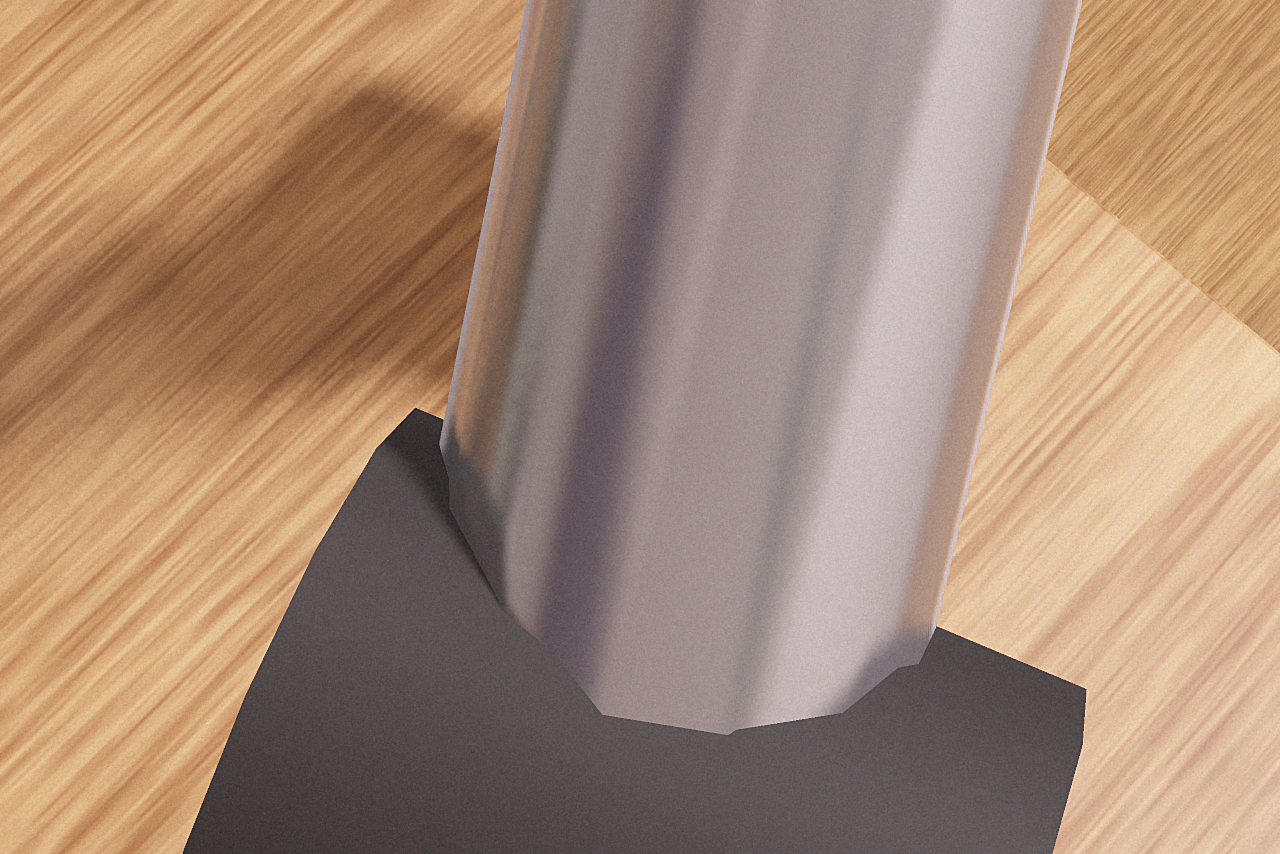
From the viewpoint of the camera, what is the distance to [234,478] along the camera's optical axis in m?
0.822

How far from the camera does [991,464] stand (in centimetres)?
84.2

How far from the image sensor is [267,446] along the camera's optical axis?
826mm

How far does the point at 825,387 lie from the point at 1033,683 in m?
0.052

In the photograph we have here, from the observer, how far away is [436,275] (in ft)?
2.783

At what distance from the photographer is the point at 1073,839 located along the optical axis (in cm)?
80.6

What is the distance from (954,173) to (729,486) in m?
0.041

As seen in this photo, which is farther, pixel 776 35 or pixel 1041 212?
pixel 1041 212

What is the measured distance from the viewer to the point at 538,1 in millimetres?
317

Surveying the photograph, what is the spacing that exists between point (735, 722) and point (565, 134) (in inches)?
2.61

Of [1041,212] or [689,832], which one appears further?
[1041,212]

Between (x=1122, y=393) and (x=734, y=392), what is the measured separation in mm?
567

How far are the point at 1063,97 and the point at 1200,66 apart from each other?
9.4cm

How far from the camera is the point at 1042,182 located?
87.4 cm

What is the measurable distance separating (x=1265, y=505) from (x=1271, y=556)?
16 mm

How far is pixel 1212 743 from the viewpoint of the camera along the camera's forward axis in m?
0.818

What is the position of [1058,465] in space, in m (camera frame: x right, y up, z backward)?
(0.124, -0.011, -0.843)

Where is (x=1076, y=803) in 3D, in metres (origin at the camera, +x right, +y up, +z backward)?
(0.124, -0.107, -0.809)

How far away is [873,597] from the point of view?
1.028 ft

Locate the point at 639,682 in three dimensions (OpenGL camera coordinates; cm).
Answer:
(0.0, -2.8, -30.8)
